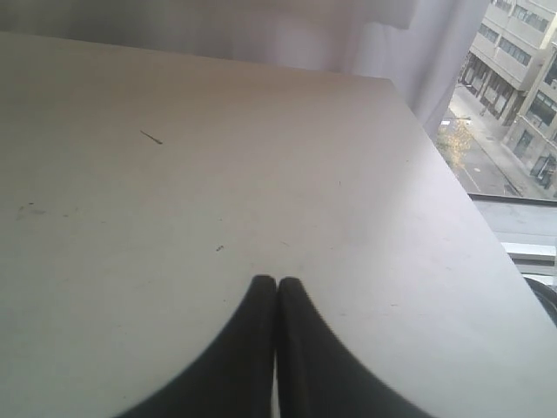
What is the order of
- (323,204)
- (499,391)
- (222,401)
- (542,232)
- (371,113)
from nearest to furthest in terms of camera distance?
(222,401) → (499,391) → (323,204) → (371,113) → (542,232)

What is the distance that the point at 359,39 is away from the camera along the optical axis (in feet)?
2.51

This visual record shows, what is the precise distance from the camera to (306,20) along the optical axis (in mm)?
735

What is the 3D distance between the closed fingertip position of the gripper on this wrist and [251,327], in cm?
3.4

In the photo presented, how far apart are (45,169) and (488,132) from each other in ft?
7.48

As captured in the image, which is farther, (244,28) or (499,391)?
(244,28)

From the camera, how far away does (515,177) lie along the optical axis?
2066 millimetres

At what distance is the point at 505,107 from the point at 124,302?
91.47 inches

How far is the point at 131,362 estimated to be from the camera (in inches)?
10.08

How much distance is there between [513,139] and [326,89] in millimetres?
1821

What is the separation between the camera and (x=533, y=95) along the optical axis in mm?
2043

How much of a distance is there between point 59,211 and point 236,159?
0.576 feet

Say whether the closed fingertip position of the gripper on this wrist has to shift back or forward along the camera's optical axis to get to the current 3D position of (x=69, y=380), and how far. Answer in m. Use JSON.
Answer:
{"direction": "forward", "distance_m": 0.123}

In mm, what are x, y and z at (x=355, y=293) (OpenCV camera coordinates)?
(58, 78, 320)

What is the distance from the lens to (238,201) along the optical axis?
0.40 metres

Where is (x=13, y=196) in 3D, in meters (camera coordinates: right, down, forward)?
(-0.224, 0.006, 0.367)

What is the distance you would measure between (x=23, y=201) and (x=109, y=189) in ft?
0.22

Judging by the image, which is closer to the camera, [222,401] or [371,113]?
[222,401]

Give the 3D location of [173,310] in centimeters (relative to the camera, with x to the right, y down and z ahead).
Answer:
(-7.0, 8.2, 29.0)

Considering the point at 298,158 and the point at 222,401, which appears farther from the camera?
the point at 298,158

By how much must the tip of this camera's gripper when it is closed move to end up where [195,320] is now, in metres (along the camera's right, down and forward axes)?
(-0.054, 0.055, 0.165)

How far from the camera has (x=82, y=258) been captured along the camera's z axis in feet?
1.05

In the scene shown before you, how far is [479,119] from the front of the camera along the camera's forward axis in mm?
2308

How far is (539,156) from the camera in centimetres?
200.2

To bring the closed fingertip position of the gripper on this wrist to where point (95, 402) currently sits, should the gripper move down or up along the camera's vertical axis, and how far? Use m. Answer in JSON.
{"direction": "down", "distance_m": 0.084}

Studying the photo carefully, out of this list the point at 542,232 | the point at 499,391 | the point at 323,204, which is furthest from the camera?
the point at 542,232

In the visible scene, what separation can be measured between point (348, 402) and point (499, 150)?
237.2 centimetres
